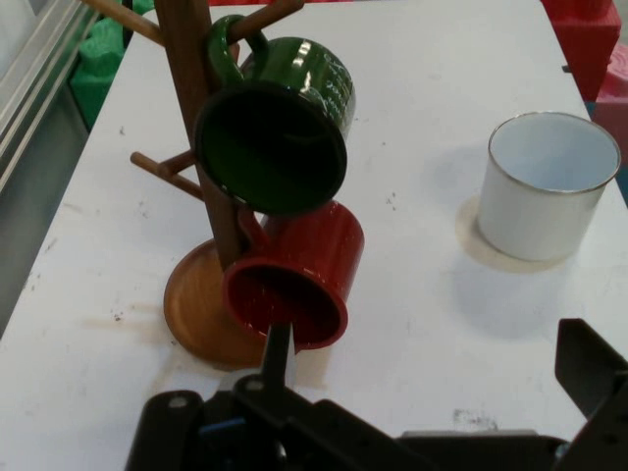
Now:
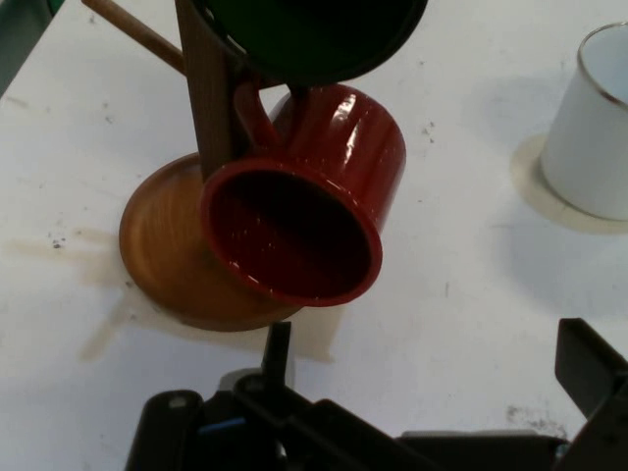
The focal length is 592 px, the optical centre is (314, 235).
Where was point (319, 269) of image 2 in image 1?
[309, 322]
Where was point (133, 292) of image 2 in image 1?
[177, 349]
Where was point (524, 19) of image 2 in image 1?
[466, 95]
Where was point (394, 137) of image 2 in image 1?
[353, 228]
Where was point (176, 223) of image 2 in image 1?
[203, 294]
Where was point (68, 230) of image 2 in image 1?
[124, 306]
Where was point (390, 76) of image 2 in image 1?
[359, 156]
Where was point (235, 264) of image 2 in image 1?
[250, 324]
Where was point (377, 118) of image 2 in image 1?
[338, 215]
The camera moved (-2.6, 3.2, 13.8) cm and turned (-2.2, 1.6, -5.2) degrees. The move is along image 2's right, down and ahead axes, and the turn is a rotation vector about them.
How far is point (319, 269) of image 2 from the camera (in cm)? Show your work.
In image 1: (309, 322)
Lens distortion: small
Without the rotation = (309, 322) rotated by (2.2, -1.6, 5.2) degrees = (286, 297)
Disparity in x = 286 - 319 = -33 px
Pixels from centre = 286 - 314 = -28 px
Depth = (focal length * move right - pixels from centre * move ahead) / disparity = (592 * (-2.6) - (-28) * 13.8) / (-33) = (-1539.2 - (-386.4)) / (-33) = -1152.8 / (-33) = 34.9 cm
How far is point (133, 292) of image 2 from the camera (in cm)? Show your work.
In image 1: (177, 349)
Lens distortion: small
Without the rotation = (177, 349) rotated by (2.2, -1.6, 5.2) degrees = (152, 313)
Disparity in y = 313 - 292 = 21 px
Pixels from centre = 313 - 235 = 78 px
Depth = (focal length * move down - pixels from centre * move ahead) / disparity = (592 * 3.2 - 78 * 13.8) / 21 = (1894.4 - 1076.4) / 21 = 818 / 21 = 39.0 cm
